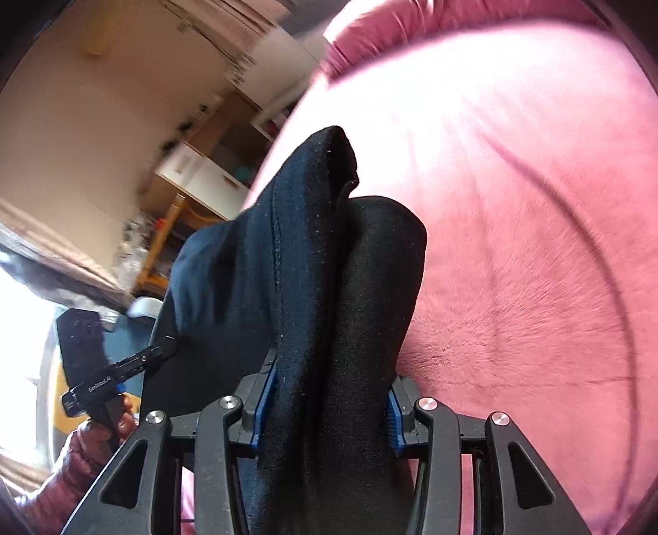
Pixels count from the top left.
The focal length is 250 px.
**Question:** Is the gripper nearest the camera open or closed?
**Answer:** Partly open, around fabric

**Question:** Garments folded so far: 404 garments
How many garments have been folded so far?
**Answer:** A total of 404 garments have been folded so far.

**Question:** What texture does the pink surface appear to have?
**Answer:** The pink surface appears soft and plush, with a short, velvety pile.

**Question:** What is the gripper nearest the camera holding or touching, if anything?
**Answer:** A folded dark cloth item

**Question:** what depth is the pants at (329,263) at
Use inches. A rough figure will do.
**Answer:** 4 inches

